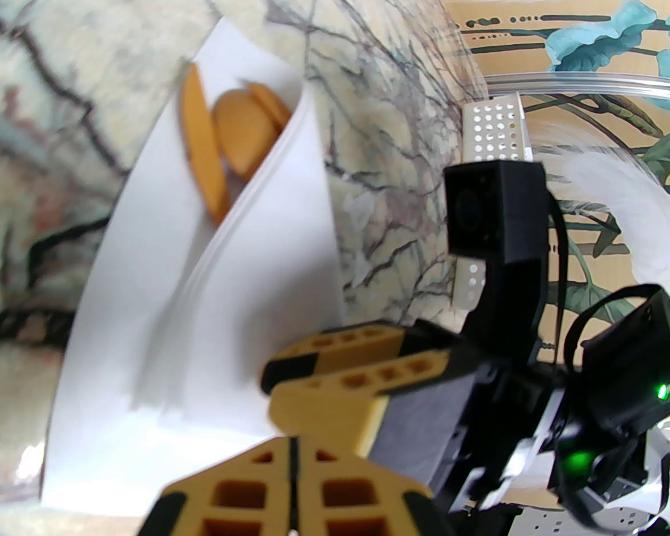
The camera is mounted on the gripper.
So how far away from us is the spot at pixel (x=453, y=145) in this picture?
40 cm or so.
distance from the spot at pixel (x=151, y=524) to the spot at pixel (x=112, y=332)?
About 7 cm.
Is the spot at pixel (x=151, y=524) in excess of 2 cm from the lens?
Yep
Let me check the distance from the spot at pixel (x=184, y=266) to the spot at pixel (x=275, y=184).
It comes to 5 cm.
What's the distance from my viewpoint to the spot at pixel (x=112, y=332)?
I'd estimate 10 cm.
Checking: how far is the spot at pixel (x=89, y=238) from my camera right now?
That's 10 cm.
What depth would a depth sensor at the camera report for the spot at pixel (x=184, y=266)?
It's about 13 cm away.
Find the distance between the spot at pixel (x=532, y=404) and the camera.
The spot at pixel (x=532, y=404) sits about 12 cm away.
